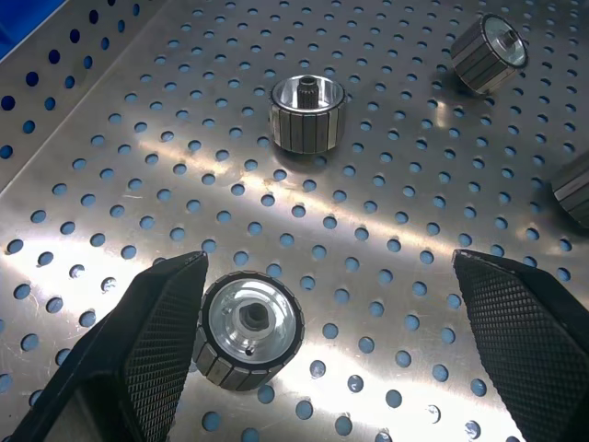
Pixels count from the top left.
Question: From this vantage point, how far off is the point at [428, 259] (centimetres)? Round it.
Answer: approximately 18 cm

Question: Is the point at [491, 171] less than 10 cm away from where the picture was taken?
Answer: no

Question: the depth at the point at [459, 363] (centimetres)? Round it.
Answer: approximately 16 cm

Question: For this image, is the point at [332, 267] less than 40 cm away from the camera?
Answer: yes

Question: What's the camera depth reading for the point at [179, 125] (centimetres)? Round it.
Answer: approximately 20 cm

